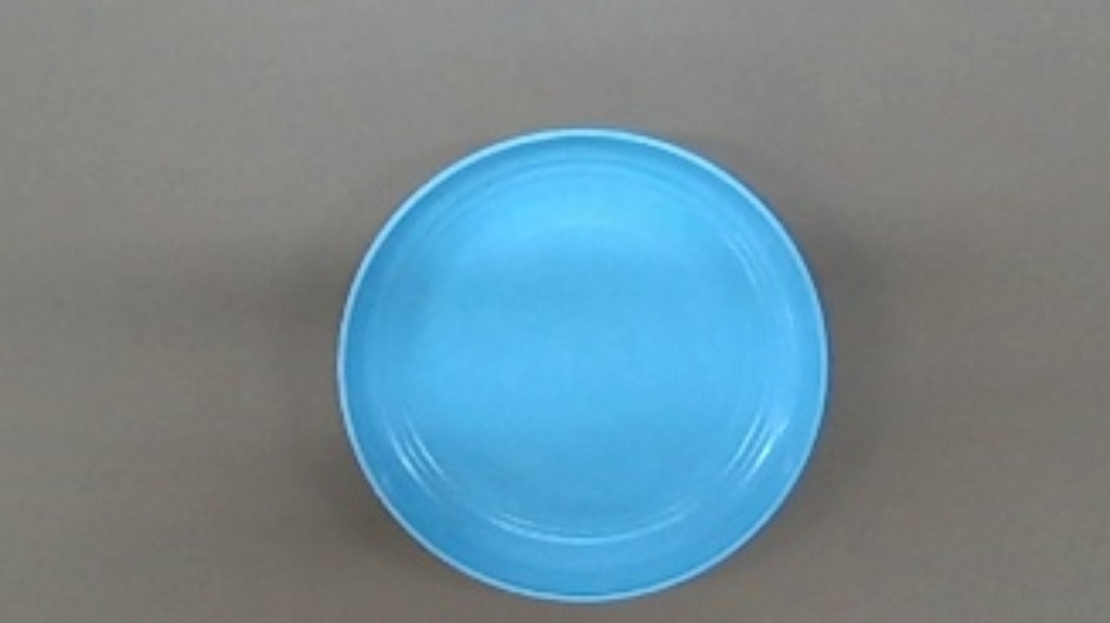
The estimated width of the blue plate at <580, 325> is 0.20 meters.
